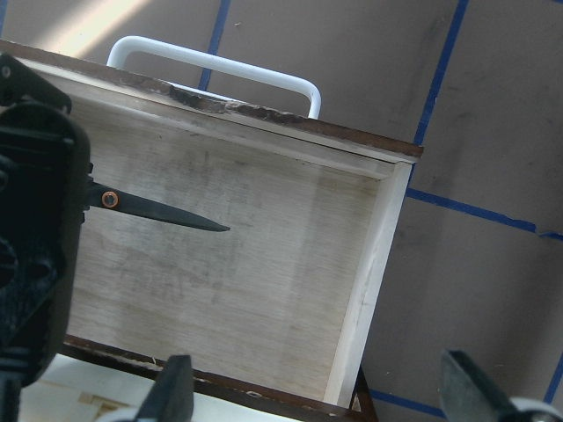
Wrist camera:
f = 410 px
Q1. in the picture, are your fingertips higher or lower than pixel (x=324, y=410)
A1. In the picture, the fingertips appear higher than pixel (x=324, y=410).

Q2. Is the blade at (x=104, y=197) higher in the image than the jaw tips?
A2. Yes.

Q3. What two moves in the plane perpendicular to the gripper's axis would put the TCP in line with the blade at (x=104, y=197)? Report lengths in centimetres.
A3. Go 11.3 centimetres to the left and 5.9 centimetres up.

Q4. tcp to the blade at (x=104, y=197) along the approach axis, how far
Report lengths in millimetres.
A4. That'd be 73 millimetres.

